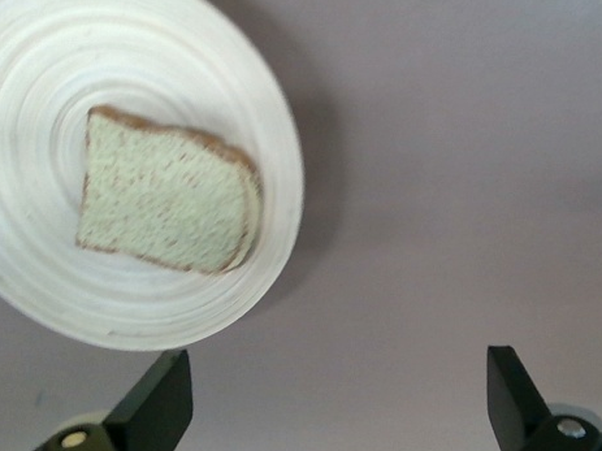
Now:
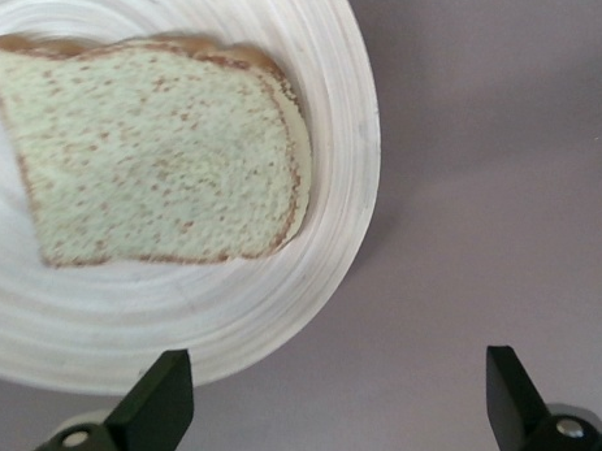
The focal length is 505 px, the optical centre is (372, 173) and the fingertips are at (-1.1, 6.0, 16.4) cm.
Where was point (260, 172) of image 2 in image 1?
[224, 223]
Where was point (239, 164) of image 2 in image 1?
[214, 215]
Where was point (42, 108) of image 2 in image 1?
[110, 152]
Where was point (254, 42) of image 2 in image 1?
[241, 146]
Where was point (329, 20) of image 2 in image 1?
[286, 149]
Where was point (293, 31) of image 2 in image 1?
[265, 148]
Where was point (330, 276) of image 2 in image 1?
[248, 300]
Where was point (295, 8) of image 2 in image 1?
[269, 137]
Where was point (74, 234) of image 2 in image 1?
[101, 230]
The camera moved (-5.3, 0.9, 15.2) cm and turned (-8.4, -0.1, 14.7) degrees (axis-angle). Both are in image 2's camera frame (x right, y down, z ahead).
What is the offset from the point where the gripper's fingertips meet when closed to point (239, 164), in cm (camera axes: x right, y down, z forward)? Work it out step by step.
Same point in image 1: (214, 215)
Lens distortion: small
Corrected for the turn = (214, 215) rotated by (8.4, 0.1, -14.7) degrees = (222, 180)
Disparity in x = 222 - 239 = -17 px
Pixels from centre = 222 - 372 = -150 px
Depth = (focal length * move right - pixels from centre * move ahead) / disparity = (505 * (-5.3) - (-150) * 15.2) / (-17) = (-2676.5 - (-2280)) / (-17) = -396.5 / (-17) = 23.3 cm
Right of the camera = (x - centre x) * depth / focal length = (239 - 372) * 23.3 / 505 = -6.1 cm
Down from the camera = (y - centre y) * depth / focal length = (164 - 173) * 23.3 / 505 = -0.4 cm
From the fingertips = (right, down, depth) - fingertips = (-6.1, -0.4, 23.3) - (-1.1, 6.0, 16.4) = (-5.0, -6.4, 6.9) cm
Between the fingers? no
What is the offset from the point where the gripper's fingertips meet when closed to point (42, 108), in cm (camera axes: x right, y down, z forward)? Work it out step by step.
Same point in image 1: (110, 152)
Lens distortion: small
Corrected for the turn = (110, 152) rotated by (8.4, 0.1, -14.7) degrees = (103, 146)
Disparity in x = 103 - 42 = 61 px
Pixels from centre = 103 - 372 = -269 px
Depth = (focal length * move right - pixels from centre * move ahead) / disparity = (505 * (-5.3) - (-269) * 15.2) / 61 = (-2676.5 - (-4088.8)) / 61 = 1412.3 / 61 = 23.2 cm
Right of the camera: about -15.4 cm
Down from the camera: about -3.0 cm
From the fingertips = (right, down, depth) - fingertips = (-15.4, -3.0, 23.2) - (-1.1, 6.0, 16.4) = (-14.3, -9.0, 6.8) cm
Between the fingers? no
